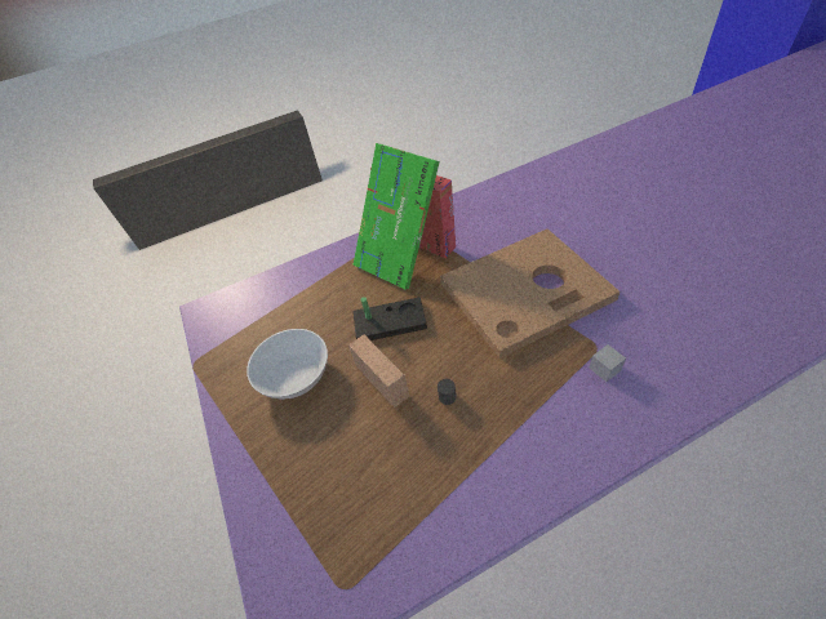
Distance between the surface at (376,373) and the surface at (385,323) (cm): 11.8
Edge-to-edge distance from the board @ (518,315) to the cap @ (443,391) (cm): 8.0
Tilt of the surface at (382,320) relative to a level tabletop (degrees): 0
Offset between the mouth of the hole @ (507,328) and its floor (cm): 1.0
